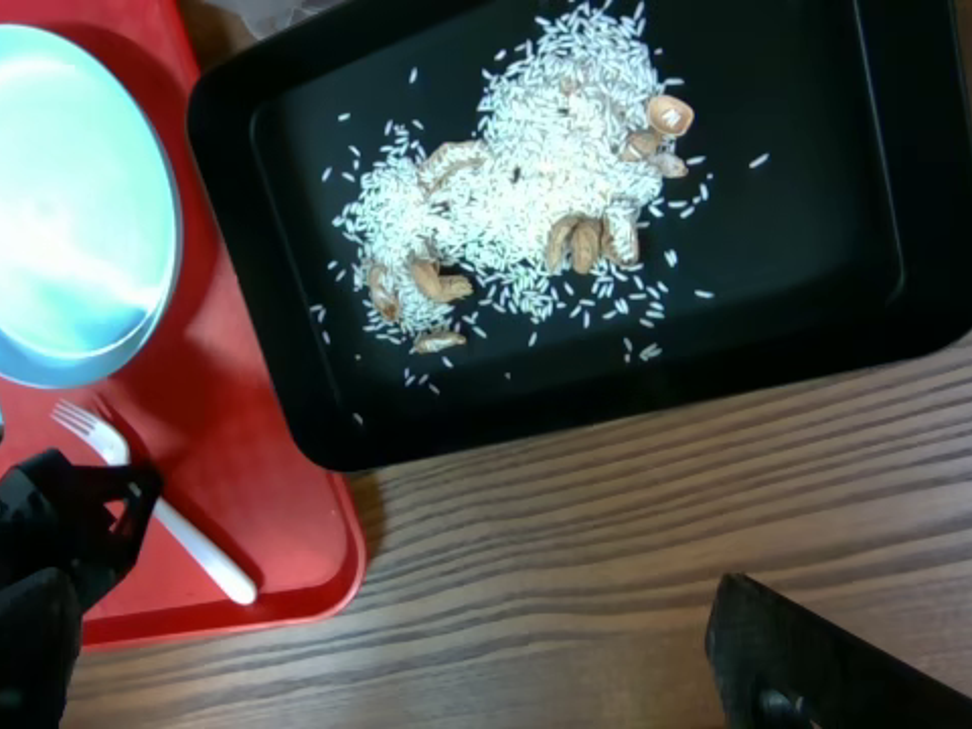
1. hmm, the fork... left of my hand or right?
left
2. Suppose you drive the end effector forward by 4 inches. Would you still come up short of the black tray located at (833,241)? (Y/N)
Y.
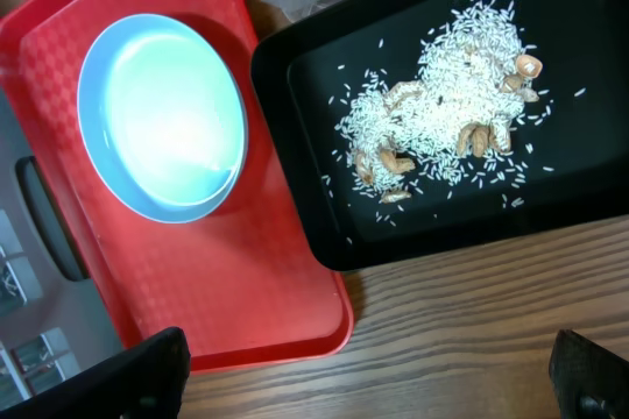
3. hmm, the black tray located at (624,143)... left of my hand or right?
right
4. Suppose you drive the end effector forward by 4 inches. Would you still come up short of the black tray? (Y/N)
Y.
